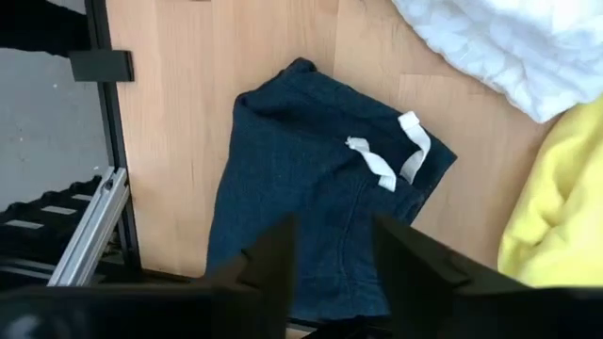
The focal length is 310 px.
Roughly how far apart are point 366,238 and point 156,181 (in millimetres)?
210

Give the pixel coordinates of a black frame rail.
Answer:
(105, 113)

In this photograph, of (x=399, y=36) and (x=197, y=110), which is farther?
(x=197, y=110)

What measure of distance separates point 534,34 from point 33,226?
52.9 cm

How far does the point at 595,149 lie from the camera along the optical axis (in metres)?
0.18

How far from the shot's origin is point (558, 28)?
0.14 metres

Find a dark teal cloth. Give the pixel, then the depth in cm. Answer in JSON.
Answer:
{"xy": [311, 199], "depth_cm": 22.9}

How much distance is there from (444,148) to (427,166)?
0.058ft

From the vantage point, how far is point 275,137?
8.82 inches

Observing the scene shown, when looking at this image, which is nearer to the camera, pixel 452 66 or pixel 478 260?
pixel 452 66

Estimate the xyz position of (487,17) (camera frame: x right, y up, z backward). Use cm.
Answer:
(10.1, 8.4, -16.4)

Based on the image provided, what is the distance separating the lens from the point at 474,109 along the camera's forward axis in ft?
0.72

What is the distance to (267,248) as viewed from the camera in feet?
0.25

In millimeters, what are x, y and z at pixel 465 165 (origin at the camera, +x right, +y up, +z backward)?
(126, 4, -232)

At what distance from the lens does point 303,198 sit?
23.1 centimetres

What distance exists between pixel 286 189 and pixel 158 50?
0.16 meters

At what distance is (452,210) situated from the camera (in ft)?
0.80

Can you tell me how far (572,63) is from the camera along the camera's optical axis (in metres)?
0.16
